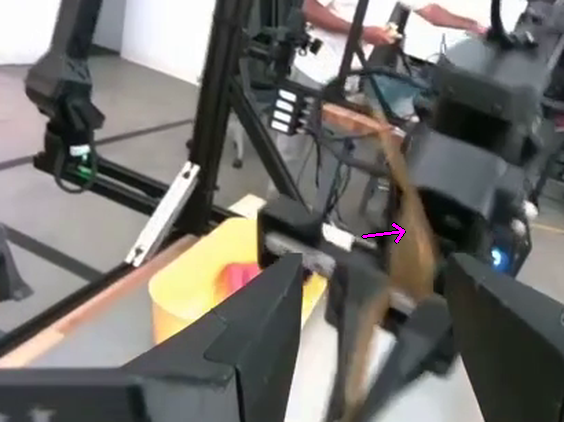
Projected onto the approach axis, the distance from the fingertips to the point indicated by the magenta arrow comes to 10.7 centimeters.
